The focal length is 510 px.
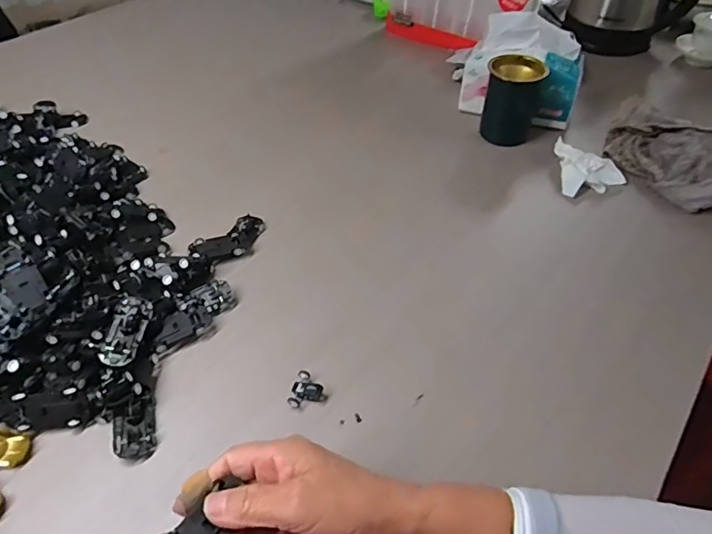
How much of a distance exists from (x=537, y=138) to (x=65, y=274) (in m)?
0.610

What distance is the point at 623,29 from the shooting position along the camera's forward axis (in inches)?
35.13

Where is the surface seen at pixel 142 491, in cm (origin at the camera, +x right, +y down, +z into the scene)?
(-16.7, 17.6, 40.0)

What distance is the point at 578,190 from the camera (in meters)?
0.634

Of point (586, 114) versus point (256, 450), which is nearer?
point (256, 450)

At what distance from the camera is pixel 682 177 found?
0.622 m

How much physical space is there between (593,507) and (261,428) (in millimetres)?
253

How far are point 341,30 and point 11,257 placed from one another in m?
0.818

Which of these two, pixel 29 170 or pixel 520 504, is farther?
pixel 29 170

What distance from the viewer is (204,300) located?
1.674 ft

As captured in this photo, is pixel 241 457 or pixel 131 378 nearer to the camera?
pixel 241 457

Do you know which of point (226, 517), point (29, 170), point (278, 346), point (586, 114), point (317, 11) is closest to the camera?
point (226, 517)

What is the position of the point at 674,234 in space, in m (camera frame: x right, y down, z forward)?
(0.372, -0.038, 0.589)

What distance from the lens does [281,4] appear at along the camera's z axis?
113.7cm

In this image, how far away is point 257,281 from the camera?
0.548 meters

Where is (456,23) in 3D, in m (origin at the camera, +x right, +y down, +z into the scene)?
(0.179, -0.435, 0.909)

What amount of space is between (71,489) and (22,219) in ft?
0.874

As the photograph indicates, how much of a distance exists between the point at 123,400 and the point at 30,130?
45.9cm

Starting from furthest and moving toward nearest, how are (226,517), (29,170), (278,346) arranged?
(29,170), (278,346), (226,517)

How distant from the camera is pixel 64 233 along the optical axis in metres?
0.521

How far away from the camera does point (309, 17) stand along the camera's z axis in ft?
3.626

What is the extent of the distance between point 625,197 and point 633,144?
0.266 ft

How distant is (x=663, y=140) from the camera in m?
0.661
